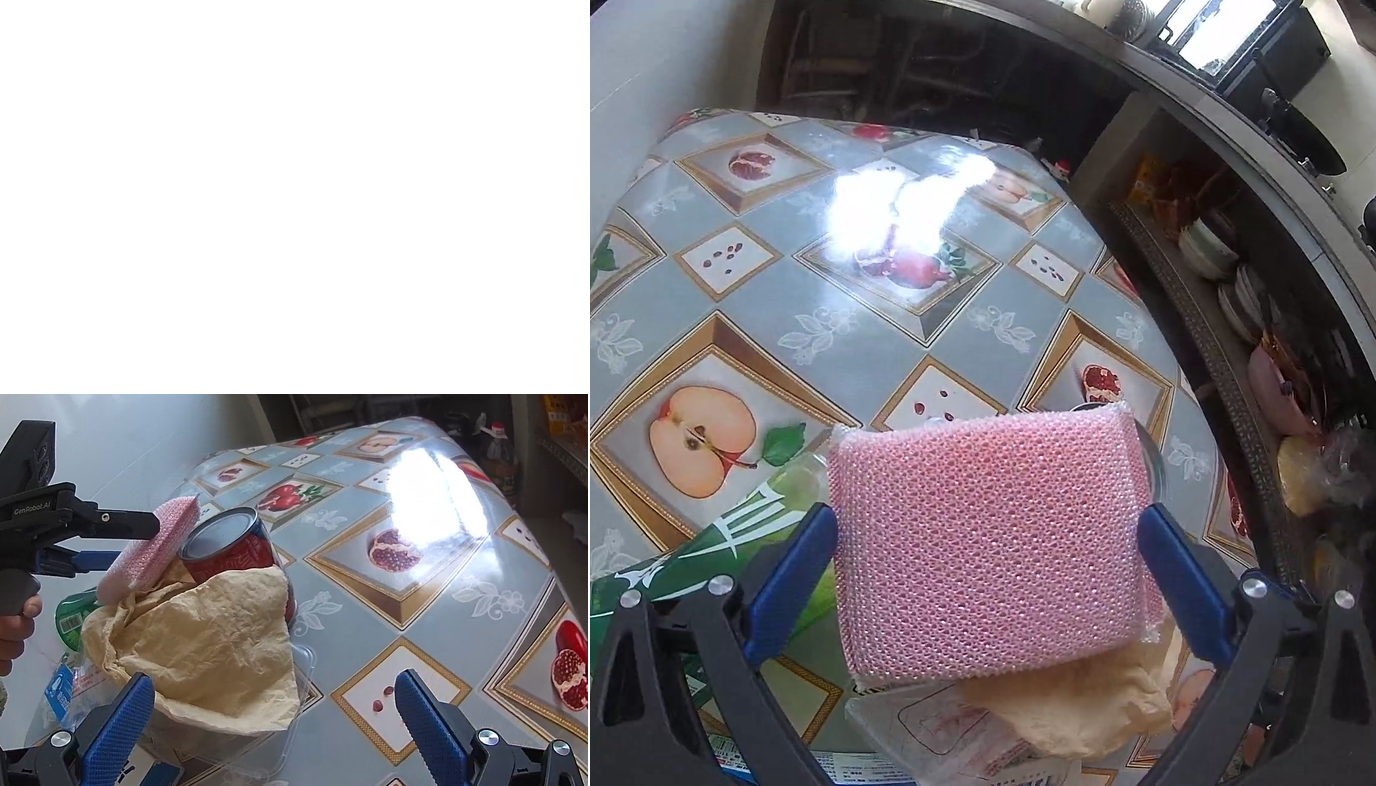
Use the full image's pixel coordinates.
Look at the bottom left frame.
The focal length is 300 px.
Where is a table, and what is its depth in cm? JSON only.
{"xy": [437, 585], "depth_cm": 21.6}
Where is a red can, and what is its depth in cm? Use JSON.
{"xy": [238, 561], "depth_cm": 19.0}
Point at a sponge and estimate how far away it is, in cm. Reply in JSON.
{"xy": [151, 561], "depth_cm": 17.6}
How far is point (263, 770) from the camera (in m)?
0.168
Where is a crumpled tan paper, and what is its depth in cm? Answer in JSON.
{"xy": [199, 648], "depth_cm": 15.1}
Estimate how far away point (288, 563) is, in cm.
30.7
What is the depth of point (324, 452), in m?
0.505
